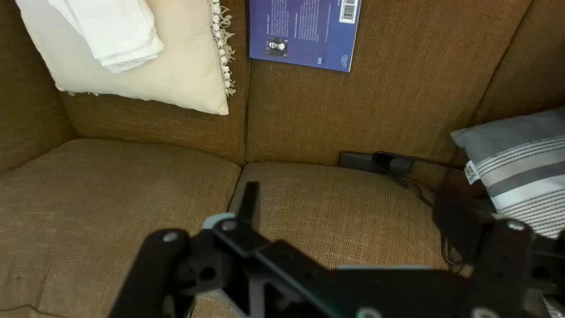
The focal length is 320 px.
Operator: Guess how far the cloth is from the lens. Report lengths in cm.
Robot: about 56.7 cm
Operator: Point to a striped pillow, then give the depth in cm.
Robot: (525, 165), 59.0 cm
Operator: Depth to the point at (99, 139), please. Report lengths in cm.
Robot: about 96.1 cm
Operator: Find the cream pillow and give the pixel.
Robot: (190, 66)
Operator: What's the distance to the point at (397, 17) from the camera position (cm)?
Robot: about 62.9 cm
